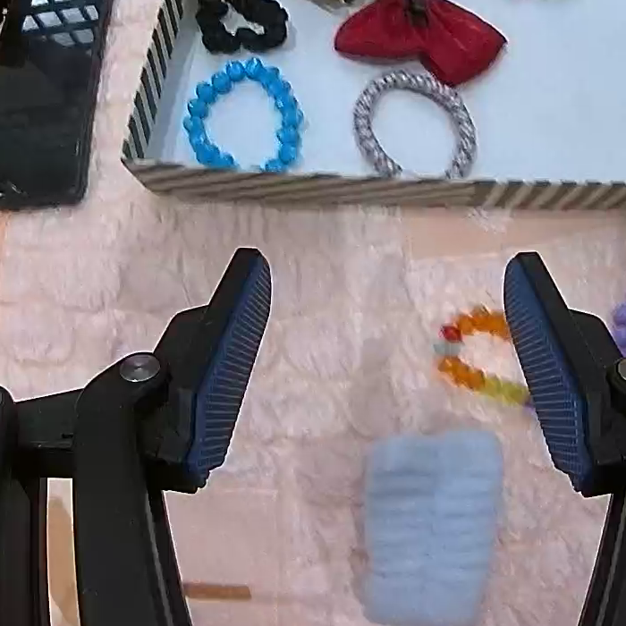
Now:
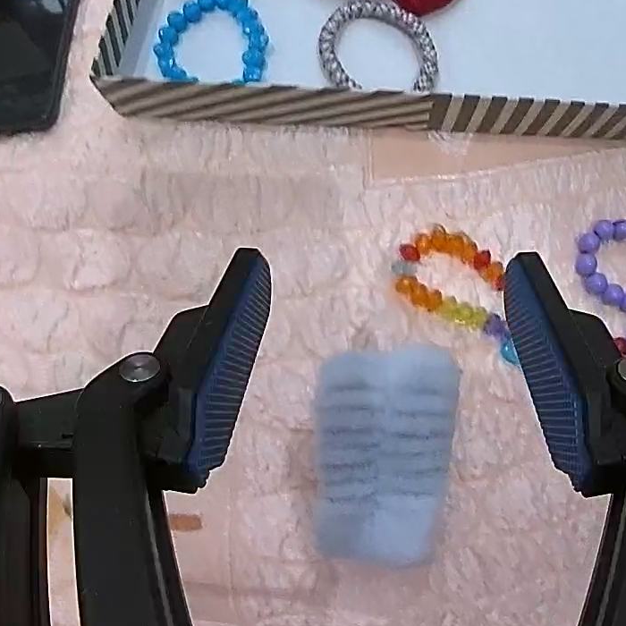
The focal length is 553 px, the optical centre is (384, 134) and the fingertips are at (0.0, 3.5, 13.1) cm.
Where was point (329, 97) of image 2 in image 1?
[371, 184]
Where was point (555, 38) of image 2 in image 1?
[590, 101]
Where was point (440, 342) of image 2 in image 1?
[483, 418]
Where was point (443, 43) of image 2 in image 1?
[479, 115]
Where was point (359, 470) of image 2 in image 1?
[409, 548]
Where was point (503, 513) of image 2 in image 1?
[541, 573]
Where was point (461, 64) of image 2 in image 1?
[499, 138]
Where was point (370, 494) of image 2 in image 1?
[420, 568]
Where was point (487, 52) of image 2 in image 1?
[524, 123]
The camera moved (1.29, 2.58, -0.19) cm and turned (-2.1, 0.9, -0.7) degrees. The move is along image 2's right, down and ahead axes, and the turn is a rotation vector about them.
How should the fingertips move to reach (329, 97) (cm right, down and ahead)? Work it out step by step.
Same point in image 1: (371, 184)
Lens distortion: small
With the camera's turn undone = (371, 184) rotated by (2.1, -0.9, 0.7) degrees = (362, 163)
Parallax in y = 163 - 97 = 66 px
Pixels from centre = 163 - 134 = 29 px
Depth = (focal length · move down - pixels from centre · move ahead) / parallax = (553 · 2.58 - 29 · (-0.19)) / 66 = (1426.74 - (-5.51)) / 66 = 1432.25 / 66 = 21.7 cm
Right of the camera = (x - centre x) · depth / focal length = (329 - 384) · 21.7 / 553 = -2.2 cm
Down from the camera = (y - centre y) · depth / focal length = (97 - 134) · 21.7 / 553 = -1.5 cm
Offset = (right, down, depth) - fingertips = (-2.2, -1.5, 21.7) - (0.0, 3.5, 13.1) = (-2.2, -5.0, 8.6) cm
Between the fingers? no
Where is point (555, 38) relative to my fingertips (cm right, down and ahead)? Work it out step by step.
Same point in image 1: (590, 101)
Lens distortion: too large to triangulate
Depth ≈ 26.8 cm
Right of the camera ≈ 8.7 cm
Down from the camera ≈ -4.9 cm
Offset = (right, down, depth) - fingertips = (8.7, -4.9, 26.8) - (0.0, 3.5, 13.1) = (8.7, -8.4, 13.7) cm
Between the fingers? no
